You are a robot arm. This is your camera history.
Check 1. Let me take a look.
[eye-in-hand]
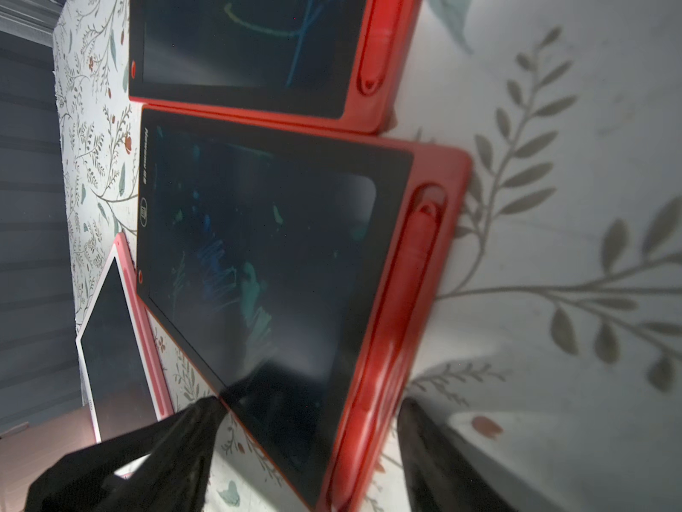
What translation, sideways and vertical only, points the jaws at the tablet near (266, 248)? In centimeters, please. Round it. Just 2 centimeters left and 4 centimeters up.
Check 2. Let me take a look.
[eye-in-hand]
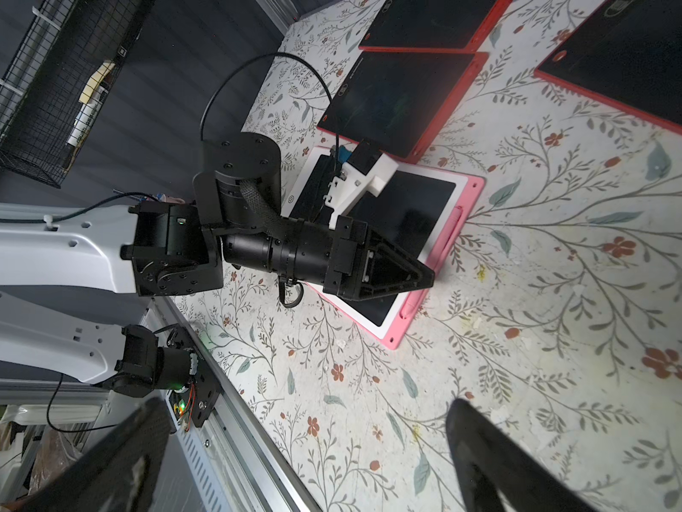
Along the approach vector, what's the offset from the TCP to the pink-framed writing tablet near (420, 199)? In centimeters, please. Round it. Close to 26 centimeters.
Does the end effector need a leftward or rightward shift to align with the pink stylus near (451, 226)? Right, as far as I can tell.
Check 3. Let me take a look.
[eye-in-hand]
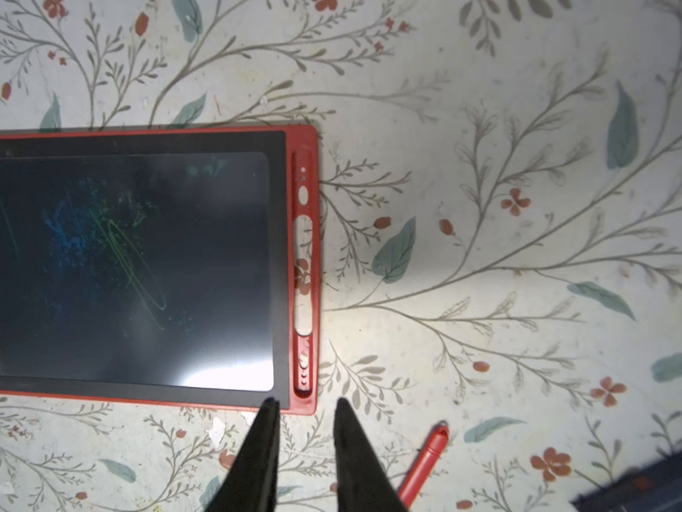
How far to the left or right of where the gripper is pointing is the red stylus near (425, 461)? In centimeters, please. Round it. Best guess: 6 centimeters right.
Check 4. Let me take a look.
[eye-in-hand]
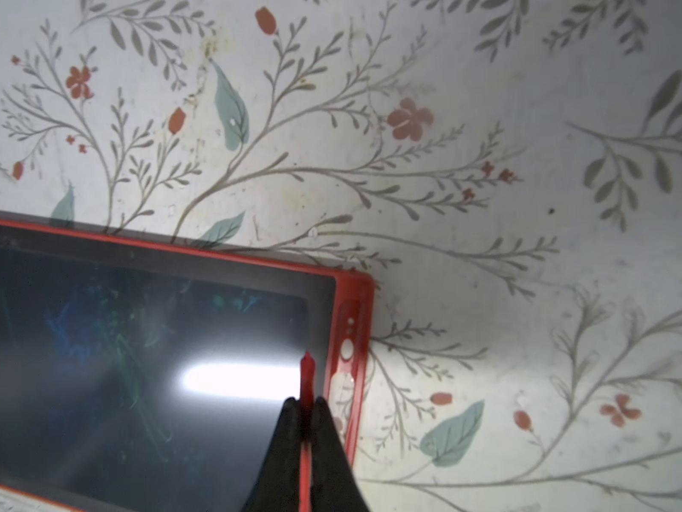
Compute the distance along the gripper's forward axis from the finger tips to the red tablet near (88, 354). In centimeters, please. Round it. It's 4 centimeters.
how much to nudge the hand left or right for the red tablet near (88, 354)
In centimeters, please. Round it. Close to 11 centimeters left.
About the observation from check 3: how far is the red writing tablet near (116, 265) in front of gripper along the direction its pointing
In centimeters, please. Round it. I'd say 8 centimeters.
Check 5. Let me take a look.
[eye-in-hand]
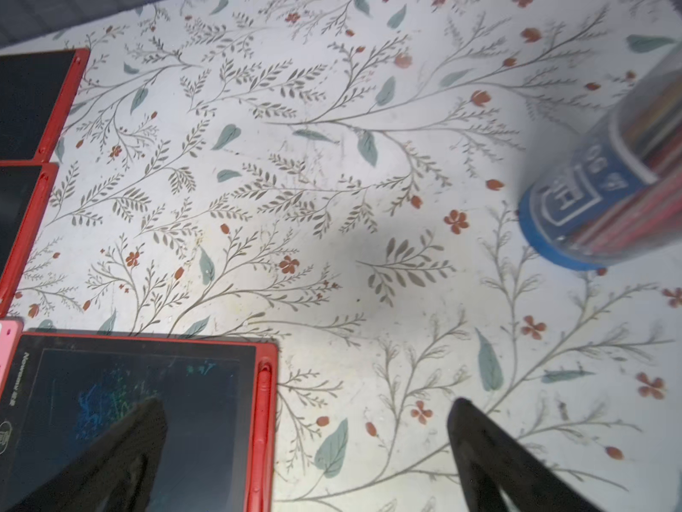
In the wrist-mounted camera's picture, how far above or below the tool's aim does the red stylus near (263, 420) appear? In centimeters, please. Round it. I'd say 9 centimeters down.
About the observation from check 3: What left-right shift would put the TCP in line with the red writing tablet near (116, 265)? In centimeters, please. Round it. Just about 11 centimeters left.
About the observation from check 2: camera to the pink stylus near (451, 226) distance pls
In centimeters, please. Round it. Roughly 30 centimeters from the viewpoint.
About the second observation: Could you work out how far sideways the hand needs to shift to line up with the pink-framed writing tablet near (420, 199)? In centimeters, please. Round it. It's 13 centimeters right.
